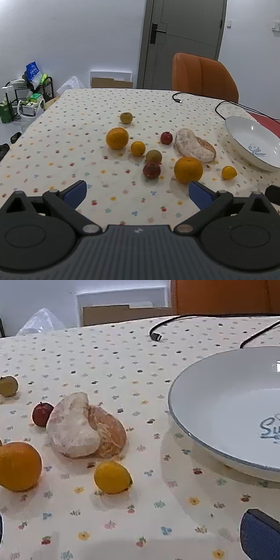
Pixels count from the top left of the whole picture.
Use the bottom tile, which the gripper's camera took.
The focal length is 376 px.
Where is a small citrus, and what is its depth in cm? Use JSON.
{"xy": [112, 477], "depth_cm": 27.0}
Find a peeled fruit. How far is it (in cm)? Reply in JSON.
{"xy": [81, 426], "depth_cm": 32.9}
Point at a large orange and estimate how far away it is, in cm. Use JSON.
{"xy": [16, 466], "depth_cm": 28.3}
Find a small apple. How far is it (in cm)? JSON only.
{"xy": [42, 415], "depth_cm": 37.5}
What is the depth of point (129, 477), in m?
0.272
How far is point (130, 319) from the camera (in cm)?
179.2
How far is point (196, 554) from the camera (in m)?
0.220
